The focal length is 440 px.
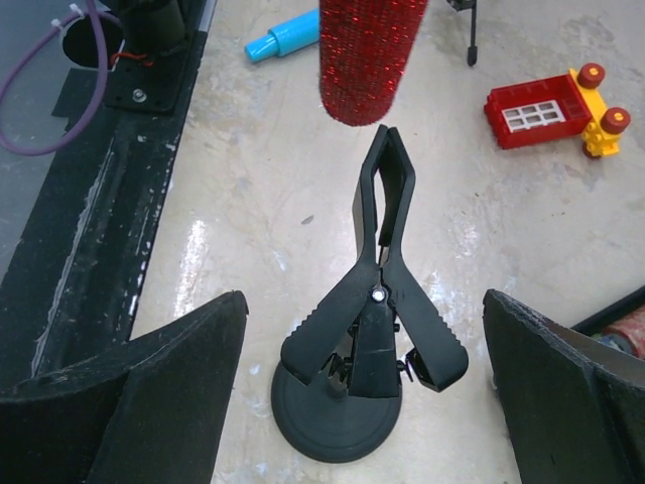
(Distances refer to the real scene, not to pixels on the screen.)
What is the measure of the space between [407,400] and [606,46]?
21.65 inches

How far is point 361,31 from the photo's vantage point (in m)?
0.160

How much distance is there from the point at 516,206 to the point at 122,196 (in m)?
0.400

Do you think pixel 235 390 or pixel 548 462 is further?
pixel 235 390

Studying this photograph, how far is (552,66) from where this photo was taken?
0.543 meters

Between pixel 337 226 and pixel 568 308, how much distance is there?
0.243 metres

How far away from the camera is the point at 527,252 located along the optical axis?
43.0 cm

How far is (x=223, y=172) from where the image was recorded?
0.460 meters

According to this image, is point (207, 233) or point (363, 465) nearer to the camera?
point (363, 465)

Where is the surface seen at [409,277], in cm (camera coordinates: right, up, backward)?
(2.5, -1.0, -12.1)

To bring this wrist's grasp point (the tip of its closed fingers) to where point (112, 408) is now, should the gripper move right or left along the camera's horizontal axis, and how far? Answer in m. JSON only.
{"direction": "left", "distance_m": 0.047}

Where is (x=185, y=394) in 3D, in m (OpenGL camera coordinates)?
(-0.031, -0.034, -0.101)

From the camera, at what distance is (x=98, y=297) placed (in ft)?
1.307

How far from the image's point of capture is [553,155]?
1.582ft

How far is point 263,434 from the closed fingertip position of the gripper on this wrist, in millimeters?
253

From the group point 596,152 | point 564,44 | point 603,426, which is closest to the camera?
point 603,426

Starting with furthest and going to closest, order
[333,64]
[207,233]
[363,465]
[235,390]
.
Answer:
[207,233] → [235,390] → [363,465] → [333,64]

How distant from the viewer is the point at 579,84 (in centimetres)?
46.9

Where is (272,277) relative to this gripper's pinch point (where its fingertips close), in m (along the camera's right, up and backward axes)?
(-0.059, -0.005, -0.267)

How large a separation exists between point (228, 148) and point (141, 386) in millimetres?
415

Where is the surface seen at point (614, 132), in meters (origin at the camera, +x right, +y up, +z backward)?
(0.311, 0.117, -0.437)

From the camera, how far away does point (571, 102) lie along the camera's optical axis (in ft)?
1.561

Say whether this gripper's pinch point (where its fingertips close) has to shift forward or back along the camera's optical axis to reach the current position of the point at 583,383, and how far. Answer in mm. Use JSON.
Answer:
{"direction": "back", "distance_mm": 69}

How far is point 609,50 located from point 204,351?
67.9 cm

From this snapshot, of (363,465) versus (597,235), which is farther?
(597,235)

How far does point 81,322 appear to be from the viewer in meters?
0.388

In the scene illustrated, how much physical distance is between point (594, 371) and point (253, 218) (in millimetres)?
384
